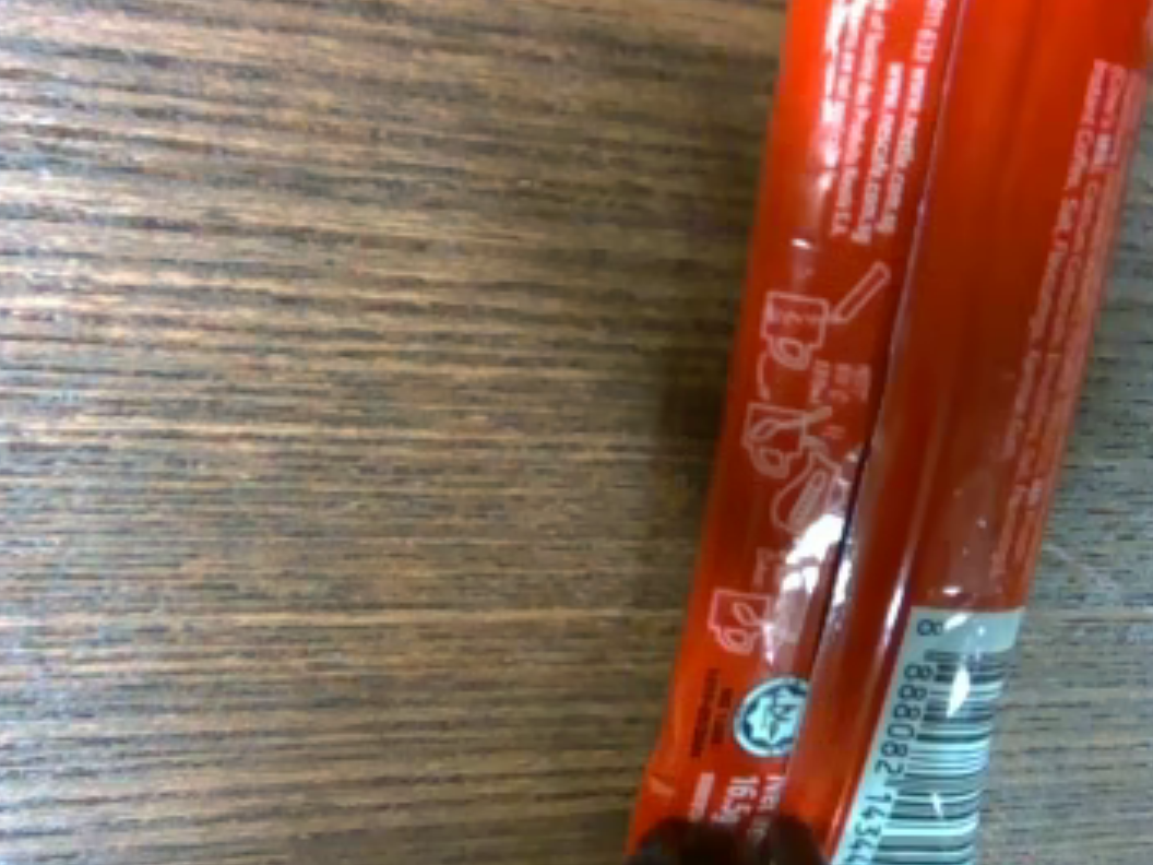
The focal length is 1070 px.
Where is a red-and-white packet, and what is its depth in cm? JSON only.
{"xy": [935, 240], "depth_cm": 8.1}
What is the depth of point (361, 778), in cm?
8.7
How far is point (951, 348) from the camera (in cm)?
8.4
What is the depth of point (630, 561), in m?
0.089
